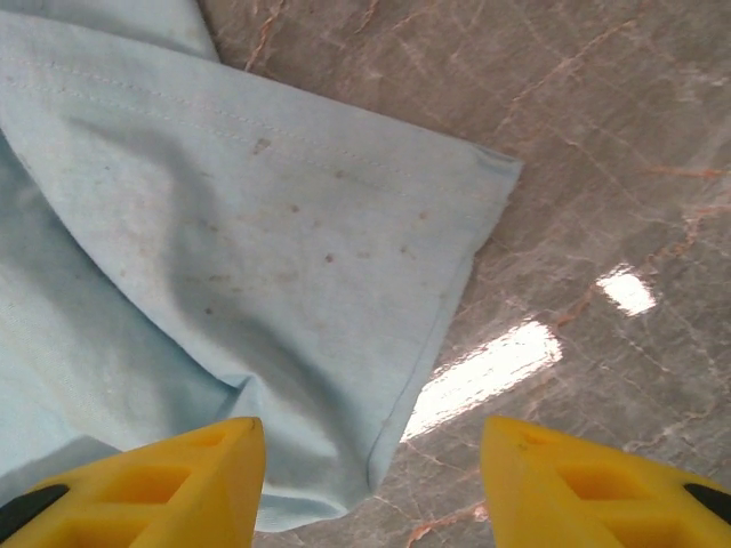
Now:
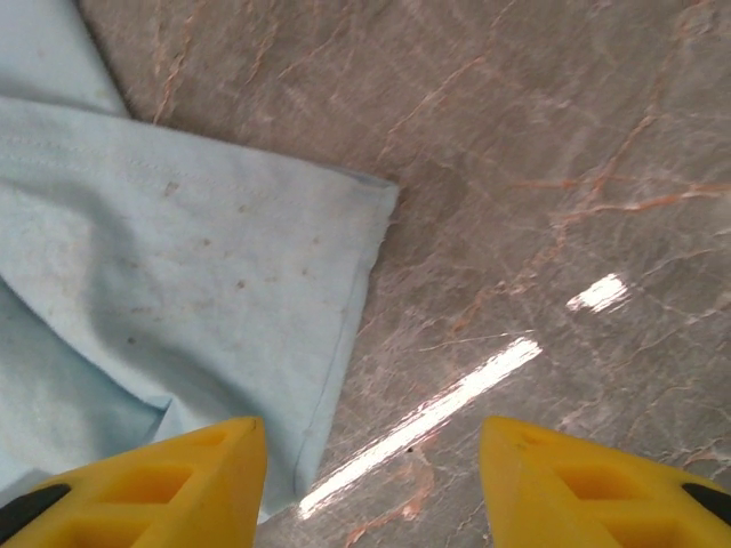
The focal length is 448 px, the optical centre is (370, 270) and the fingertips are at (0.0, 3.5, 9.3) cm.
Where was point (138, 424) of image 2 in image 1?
[210, 402]
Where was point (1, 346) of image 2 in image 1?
[71, 307]
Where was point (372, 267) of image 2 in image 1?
[477, 249]
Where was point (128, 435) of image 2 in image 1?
[199, 414]
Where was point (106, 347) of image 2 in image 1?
[184, 316]
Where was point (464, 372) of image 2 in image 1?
[561, 371]
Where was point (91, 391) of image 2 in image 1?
[165, 362]
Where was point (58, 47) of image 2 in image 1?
out of view
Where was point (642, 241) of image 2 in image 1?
out of view
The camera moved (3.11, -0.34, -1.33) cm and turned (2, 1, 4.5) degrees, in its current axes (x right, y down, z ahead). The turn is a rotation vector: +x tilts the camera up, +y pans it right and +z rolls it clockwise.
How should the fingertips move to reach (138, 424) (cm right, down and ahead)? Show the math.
Same point in image 1: (210, 402)
Lens distortion: small
With the camera's turn undone = (210, 402) rotated by (-2, -1, -4.5) degrees = (211, 433)
Disparity in x = 211 - 138 = 73 px
Pixels from centre = 211 - 370 = -159 px
Depth = (focal length * move right - pixels from centre * move ahead) / disparity = (448 * 3.11 - (-159) * (-1.33)) / 73 = (1393.28 - 211.47) / 73 = 1181.81 / 73 = 16.2 cm
Right of the camera = (x - centre x) * depth / focal length = (138 - 370) * 16.2 / 448 = -8.4 cm
Down from the camera = (y - centre y) * depth / focal length = (424 - 270) * 16.2 / 448 = 5.6 cm
Offset = (right, down, depth) - fingertips = (-8.4, 5.6, 16.2) - (0.0, 3.5, 9.3) = (-8.4, 2.1, 6.9) cm
Would closing now pinch that exact spot? no
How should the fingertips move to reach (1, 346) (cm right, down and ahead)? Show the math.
Same point in image 1: (71, 307)
Lens distortion: small
With the camera's turn undone = (71, 307) rotated by (-2, -1, -4.5) degrees = (63, 347)
Disparity in x = 63 - 1 = 62 px
Pixels from centre = 63 - 370 = -307 px
Depth = (focal length * move right - pixels from centre * move ahead) / disparity = (448 * 3.11 - (-307) * (-1.33)) / 62 = (1393.28 - 408.31) / 62 = 984.97 / 62 = 15.9 cm
Right of the camera ≈ -13.3 cm
Down from the camera ≈ 2.7 cm
Offset = (right, down, depth) - fingertips = (-13.3, 2.7, 15.9) - (0.0, 3.5, 9.3) = (-13.3, -0.8, 6.6) cm
Would closing now pinch that exact spot? no
